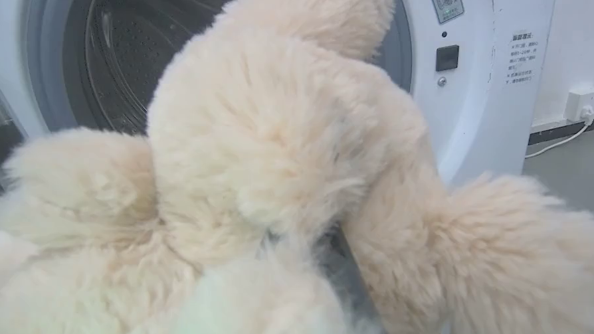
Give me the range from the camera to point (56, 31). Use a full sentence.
The camera sees point (56, 31) at a depth of 0.264 m.
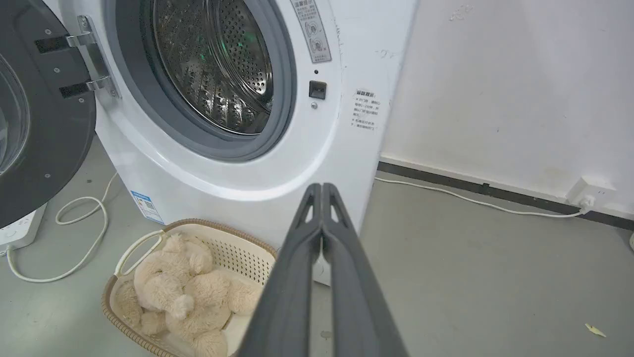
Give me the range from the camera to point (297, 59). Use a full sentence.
The camera sees point (297, 59) at a depth of 0.305 m.
